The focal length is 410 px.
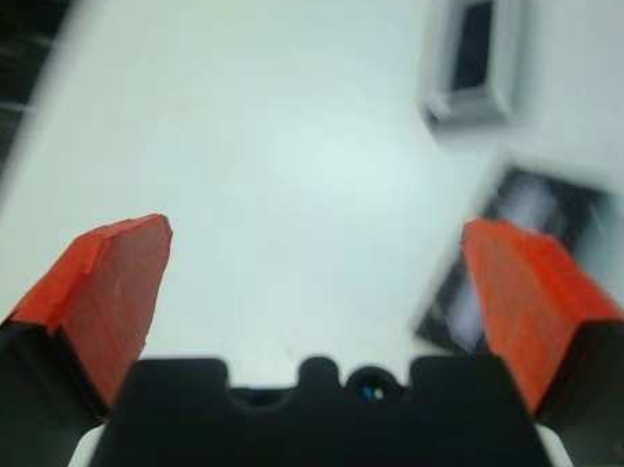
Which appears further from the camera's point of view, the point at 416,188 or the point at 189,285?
the point at 189,285

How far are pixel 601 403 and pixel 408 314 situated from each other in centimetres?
18.7

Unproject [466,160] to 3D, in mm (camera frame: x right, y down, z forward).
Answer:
(101, -47, 272)

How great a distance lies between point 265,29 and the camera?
16.97 inches

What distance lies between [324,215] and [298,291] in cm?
6.0

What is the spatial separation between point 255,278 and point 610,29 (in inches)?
11.31

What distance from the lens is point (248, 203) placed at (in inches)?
14.16

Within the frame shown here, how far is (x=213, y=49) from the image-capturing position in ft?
1.53

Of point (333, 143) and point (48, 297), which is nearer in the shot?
point (48, 297)

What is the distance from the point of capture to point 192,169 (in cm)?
41.7

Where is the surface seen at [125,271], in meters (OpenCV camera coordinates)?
(-0.044, 0.009, 0.097)

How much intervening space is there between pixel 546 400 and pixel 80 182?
0.57m

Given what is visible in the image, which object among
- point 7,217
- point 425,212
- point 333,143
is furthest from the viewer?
point 7,217

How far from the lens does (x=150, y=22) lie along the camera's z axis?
22.16 inches

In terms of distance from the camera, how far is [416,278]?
261 millimetres

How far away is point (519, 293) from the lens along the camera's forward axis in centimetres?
9.1

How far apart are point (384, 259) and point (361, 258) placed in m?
0.02

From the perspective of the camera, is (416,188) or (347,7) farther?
(347,7)

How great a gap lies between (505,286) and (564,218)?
157mm

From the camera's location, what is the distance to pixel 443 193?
27.2 centimetres

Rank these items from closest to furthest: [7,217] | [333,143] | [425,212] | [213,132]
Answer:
[425,212] < [333,143] < [213,132] < [7,217]

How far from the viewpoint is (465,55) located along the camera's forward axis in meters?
0.27

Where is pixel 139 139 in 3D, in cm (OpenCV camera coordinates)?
(-19.8, -10.8, 48.6)
